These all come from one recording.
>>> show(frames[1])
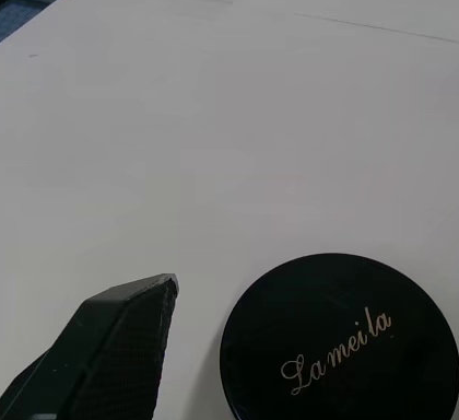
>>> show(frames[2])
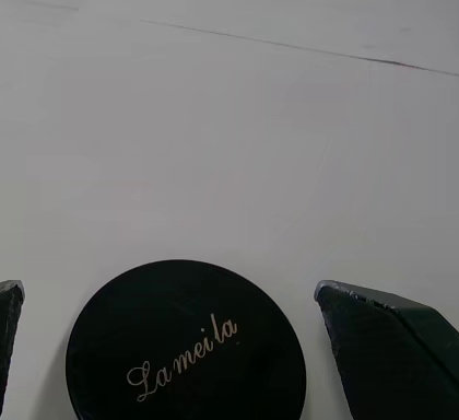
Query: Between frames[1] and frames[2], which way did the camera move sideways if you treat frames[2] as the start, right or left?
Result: Left
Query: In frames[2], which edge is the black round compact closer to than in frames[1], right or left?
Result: Left
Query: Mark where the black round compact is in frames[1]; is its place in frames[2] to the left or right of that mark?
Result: Left
